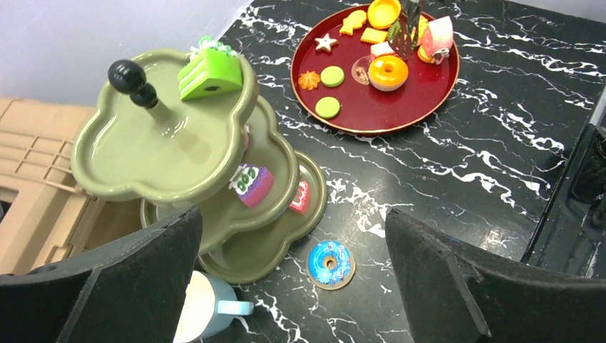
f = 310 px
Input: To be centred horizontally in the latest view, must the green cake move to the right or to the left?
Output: Right
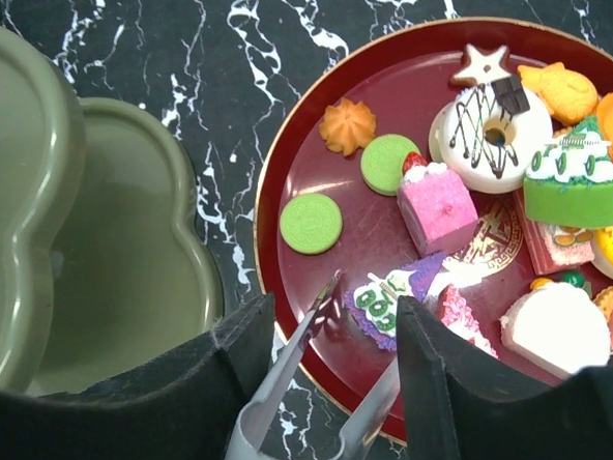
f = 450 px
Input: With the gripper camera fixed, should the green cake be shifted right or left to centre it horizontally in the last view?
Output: Left
